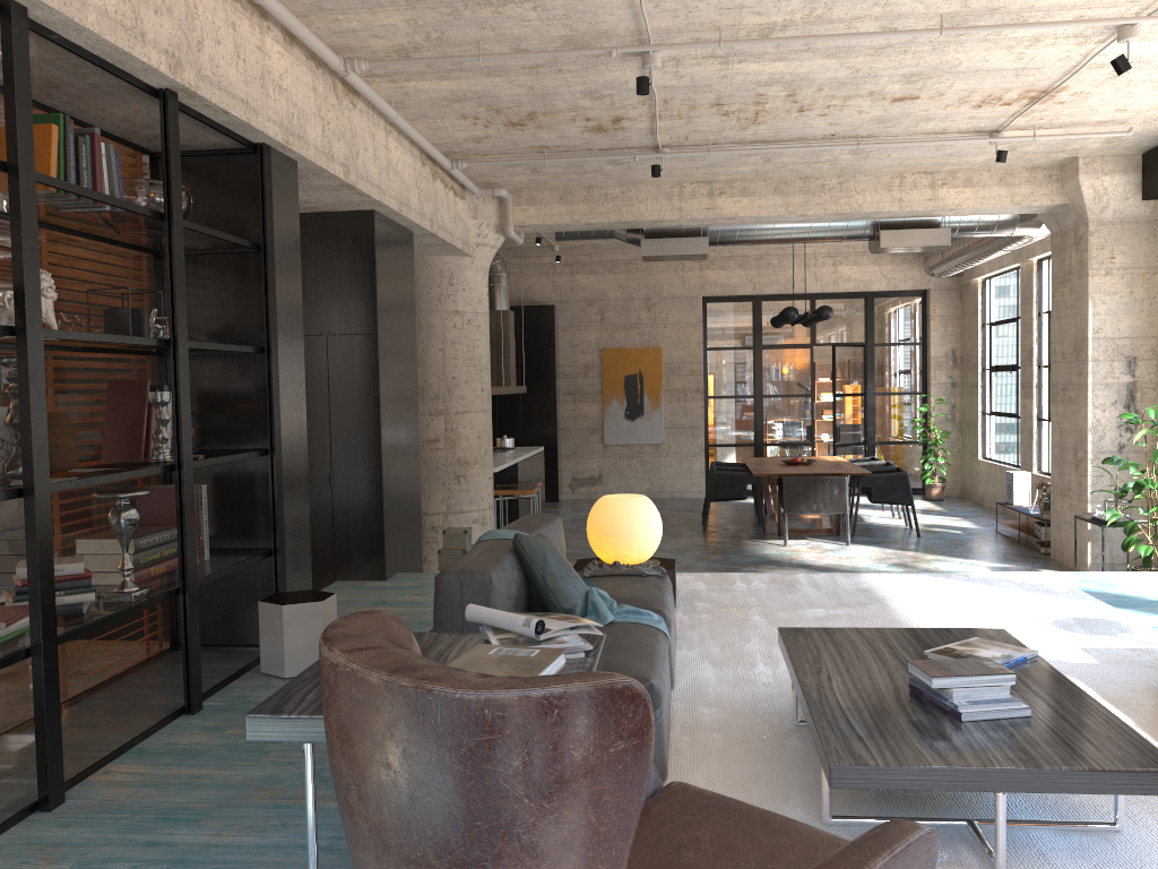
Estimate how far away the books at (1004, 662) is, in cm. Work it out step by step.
Edges: (929, 657), (1038, 655)
Physical span ≈ 39.6 cm
Span in pixels = √((1038 - 929)² + (657 - 655)²) = 109 px
Focal length ≈ 1000 px
Distance = focal length · physical span / span in pixels = 1000 · 39.6 / 109 = 363.3 cm
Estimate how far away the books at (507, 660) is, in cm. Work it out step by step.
Edges: (454, 659), (562, 667)
Physical span ≈ 27.3 cm
Span in pixels = √((562 - 454)² + (667 - 659)²) = 108 px
Distance = focal length · physical span / span in pixels = 1000 · 27.3 / 108 = 252.8 cm
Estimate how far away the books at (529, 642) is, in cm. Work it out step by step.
Edges: (484, 635), (590, 643)
Physical span ≈ 31.2 cm
Span in pixels = √((590 - 484)² + (643 - 635)²) = 106 px
Distance = focal length · physical span / span in pixels = 1000 · 31.2 / 106 = 294.3 cm
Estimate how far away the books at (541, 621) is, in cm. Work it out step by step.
Edges: (465, 617), (600, 632)
Physical span ≈ 40.9 cm
Span in pixels = √((600 - 465)² + (632 - 617)²) = 136 px
Distance = focal length · physical span / span in pixels = 1000 · 40.9 / 136 = 300.7 cm
